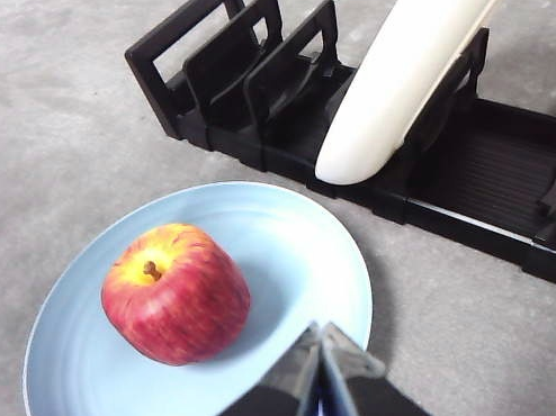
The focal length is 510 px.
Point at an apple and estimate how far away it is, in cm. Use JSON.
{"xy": [173, 292], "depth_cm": 24.3}
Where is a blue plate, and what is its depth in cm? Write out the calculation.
Location: (89, 385)
Edges: (25, 391), (346, 230)
Span in pixels = sqrt((346 - 25)^2 + (391 - 230)^2) = 359 px
True span ≈ 19.9 cm
Distance = focal length * true span / span in pixels = 510 * 19.9 / 359 = 28.3 cm
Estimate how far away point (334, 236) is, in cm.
31.3
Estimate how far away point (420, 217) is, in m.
0.32
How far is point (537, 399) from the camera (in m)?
0.26
